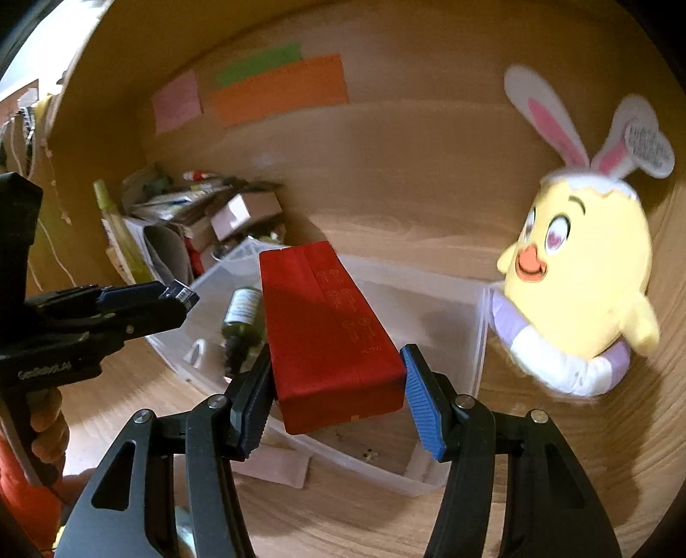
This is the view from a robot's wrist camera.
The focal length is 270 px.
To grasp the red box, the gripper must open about 5 cm.
